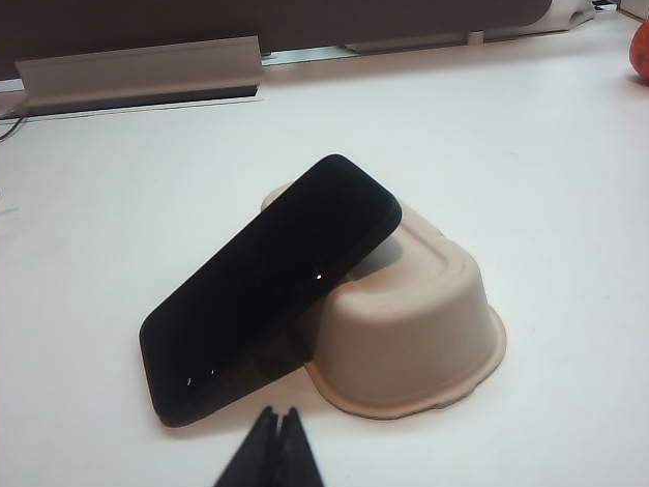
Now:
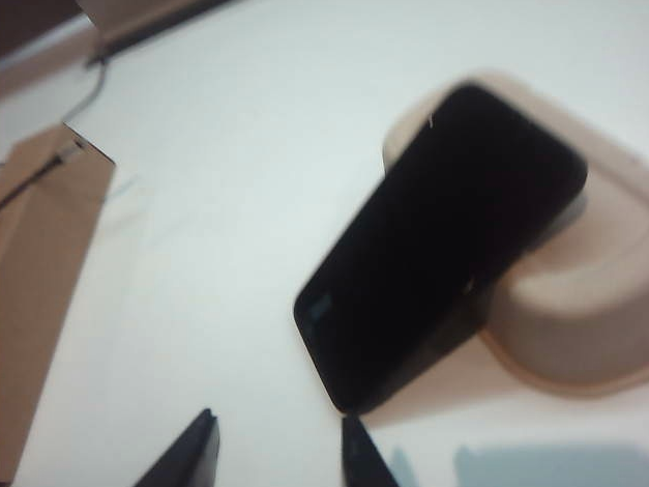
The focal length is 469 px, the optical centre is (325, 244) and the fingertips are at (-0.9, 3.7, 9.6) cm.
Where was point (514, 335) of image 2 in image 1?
[333, 350]
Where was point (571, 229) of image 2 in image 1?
[388, 268]
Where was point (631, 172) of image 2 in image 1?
[435, 239]
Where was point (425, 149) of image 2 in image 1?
[297, 192]
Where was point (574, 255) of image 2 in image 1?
[387, 283]
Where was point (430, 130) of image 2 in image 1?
[303, 179]
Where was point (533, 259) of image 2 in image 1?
[356, 283]
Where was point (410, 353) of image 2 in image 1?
[242, 352]
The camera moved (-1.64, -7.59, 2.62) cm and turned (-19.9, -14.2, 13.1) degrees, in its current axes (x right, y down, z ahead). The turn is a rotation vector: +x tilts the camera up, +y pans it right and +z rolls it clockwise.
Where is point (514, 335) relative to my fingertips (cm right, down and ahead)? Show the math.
In image 1: (333, 350)
Lens distortion: small
Corrected for the turn = (333, 350) rotated by (19.9, 14.2, -13.1) degrees = (457, 168)
Parallax in y = 168 - 335 = -167 px
Pixels from centre = 168 - 244 = -76 px
Depth = (focal length × move down - pixels from centre × move ahead) / parallax = (469 × (-7.59) - (-76) × 2.62) / (-167) = (-3559.71 - (-199.12)) / (-167) = -3360.59 / (-167) = 20.1 cm
Right of the camera = (x - centre x) × depth / focal length = (514 - 325) × 20.1 / 469 = 8.1 cm
Down from the camera = (y - centre y) × depth / focal length = (335 - 244) × 20.1 / 469 = 3.9 cm
Offset = (right, down, depth) - fingertips = (8.1, 3.9, 20.1) - (-0.9, 3.7, 9.6) = (9.0, 0.2, 10.5) cm
Between the fingers? no
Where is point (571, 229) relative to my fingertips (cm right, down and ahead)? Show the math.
In image 1: (388, 268)
Lens distortion: small
Corrected for the turn = (388, 268) rotated by (19.9, 14.2, -13.1) degrees = (504, 65)
Parallax in y = 65 - 229 = -164 px
Pixels from centre = 65 - 244 = -179 px
Depth = (focal length × move down - pixels from centre × move ahead) / parallax = (469 × (-7.59) - (-179) × 2.62) / (-164) = (-3559.71 - (-468.98)) / (-164) = -3090.73 / (-164) = 18.8 cm
Right of the camera = (x - centre x) × depth / focal length = (571 - 325) × 18.8 / 469 = 9.9 cm
Down from the camera = (y - centre y) × depth / focal length = (229 - 244) × 18.8 / 469 = -0.6 cm
Offset = (right, down, depth) - fingertips = (9.9, -0.6, 18.8) - (-0.9, 3.7, 9.6) = (10.8, -4.3, 9.2) cm
Between the fingers? no
